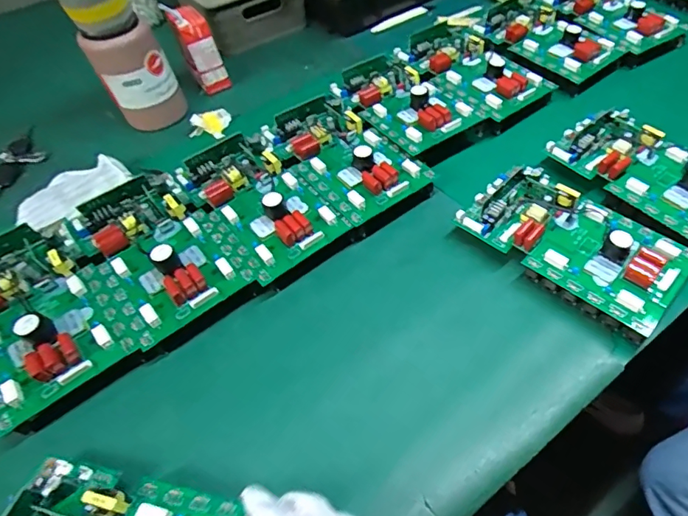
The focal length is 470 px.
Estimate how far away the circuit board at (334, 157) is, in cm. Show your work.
Edges: (302, 102), (428, 196)
Physical size ~ 19.9 cm
Size in the image = sqrt((428 - 302)**2 + (196 - 102)**2) = 157 px
Depth = focal length * physical size / size in the image = 470 * 19.9 / 157 = 59.6 cm
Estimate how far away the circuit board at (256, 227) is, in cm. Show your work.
Edges: (202, 244), (324, 162)
Physical size ~ 17.4 cm
Size in the image = sqrt((324 - 202)**2 + (244 - 162)**2) = 147 px
Depth = focal length * physical size / size in the image = 470 * 17.4 / 147 = 55.6 cm
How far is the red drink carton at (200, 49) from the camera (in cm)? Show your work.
Edges: (179, 5), (220, 91)
Physical size ~ 14.5 cm
Size in the image = sqrt((220 - 179)**2 + (91 - 5)**2) = 95 px
Depth = focal length * physical size / size in the image = 470 * 14.5 / 95 = 71.7 cm
